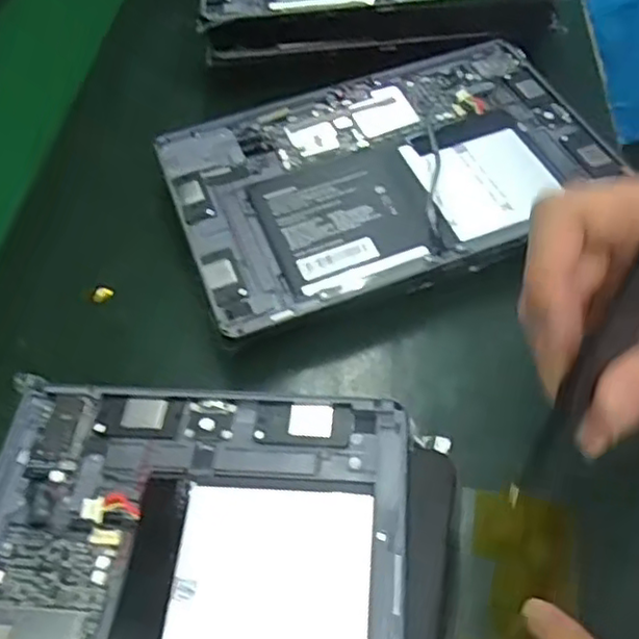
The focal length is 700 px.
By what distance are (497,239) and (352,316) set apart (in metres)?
0.091

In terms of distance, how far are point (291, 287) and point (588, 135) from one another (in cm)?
21.0

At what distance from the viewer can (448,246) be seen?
15.06 inches

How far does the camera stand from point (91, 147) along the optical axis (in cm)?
46.1

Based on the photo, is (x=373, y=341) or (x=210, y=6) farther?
(x=210, y=6)

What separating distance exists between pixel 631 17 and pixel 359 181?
661 mm

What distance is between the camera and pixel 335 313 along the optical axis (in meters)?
0.370

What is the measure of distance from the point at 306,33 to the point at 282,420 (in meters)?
0.319

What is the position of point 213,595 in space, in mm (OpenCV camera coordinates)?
(-38, 99, 258)

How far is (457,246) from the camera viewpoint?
38.2 centimetres

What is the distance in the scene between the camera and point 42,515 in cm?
28.4

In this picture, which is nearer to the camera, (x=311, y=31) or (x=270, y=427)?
(x=270, y=427)

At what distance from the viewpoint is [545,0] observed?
48.2 cm

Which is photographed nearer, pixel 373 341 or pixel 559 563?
pixel 559 563

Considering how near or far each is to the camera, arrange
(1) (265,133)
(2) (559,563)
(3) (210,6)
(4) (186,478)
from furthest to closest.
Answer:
1. (3) (210,6)
2. (1) (265,133)
3. (2) (559,563)
4. (4) (186,478)

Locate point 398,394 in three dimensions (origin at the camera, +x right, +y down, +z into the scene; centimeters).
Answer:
(4.1, 3.9, 36.2)

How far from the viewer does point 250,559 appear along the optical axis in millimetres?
266

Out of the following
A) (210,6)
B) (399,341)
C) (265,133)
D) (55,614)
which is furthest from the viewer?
(210,6)

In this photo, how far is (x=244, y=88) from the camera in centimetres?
51.9

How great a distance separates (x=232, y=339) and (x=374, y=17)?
0.900 ft

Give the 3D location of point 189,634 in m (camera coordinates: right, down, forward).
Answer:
(-0.045, 0.110, 0.251)

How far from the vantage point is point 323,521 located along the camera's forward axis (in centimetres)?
27.2

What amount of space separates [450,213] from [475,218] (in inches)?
0.84
